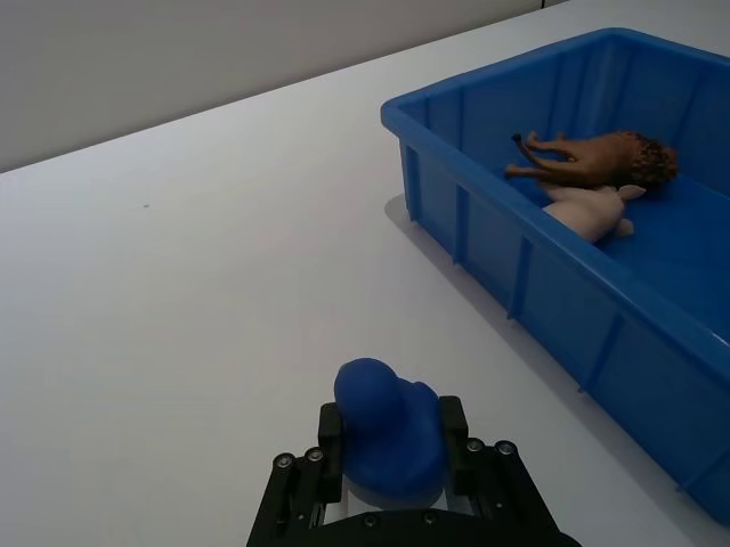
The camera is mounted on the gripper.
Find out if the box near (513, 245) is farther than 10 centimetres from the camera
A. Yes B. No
A

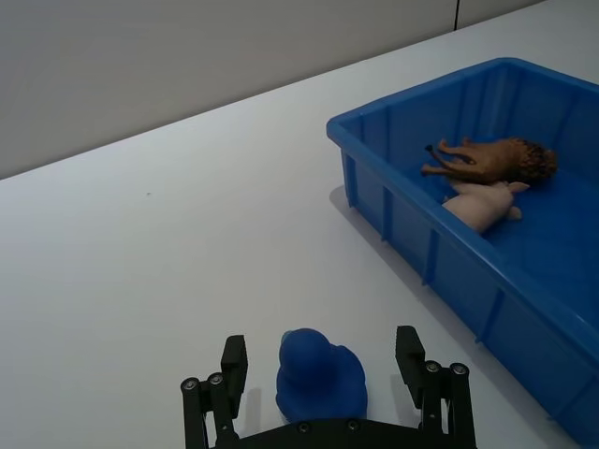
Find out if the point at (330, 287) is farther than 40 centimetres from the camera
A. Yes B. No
B

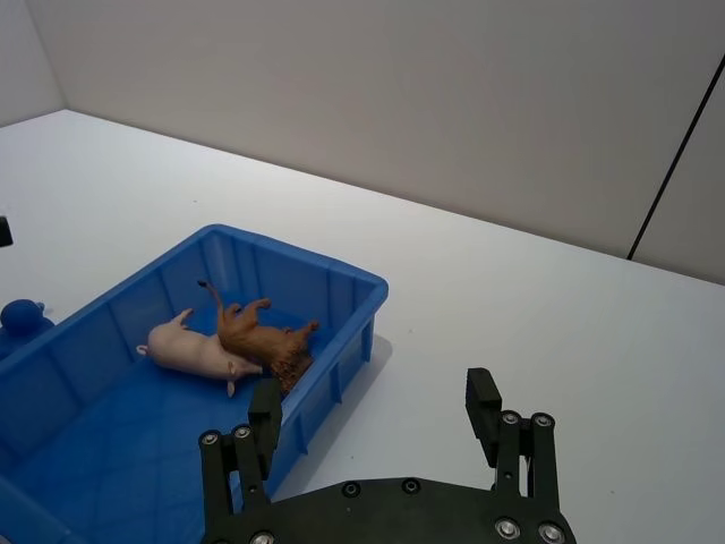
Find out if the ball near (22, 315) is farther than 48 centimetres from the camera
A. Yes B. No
B

